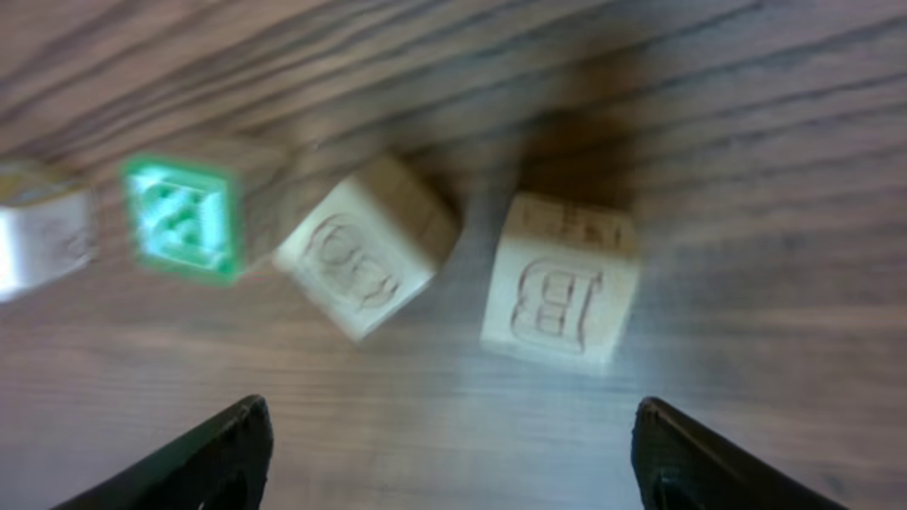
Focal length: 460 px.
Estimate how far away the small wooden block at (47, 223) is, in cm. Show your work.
Physical size ≈ 3.9 cm
Opposite edges: (47, 167), (47, 282)
Apparent size = 282 - 167 = 115 px
Depth = focal length * physical size / apparent size = 460 * 3.9 / 115 = 15.6 cm
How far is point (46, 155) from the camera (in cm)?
15.6
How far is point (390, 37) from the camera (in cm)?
11.4
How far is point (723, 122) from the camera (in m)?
0.10
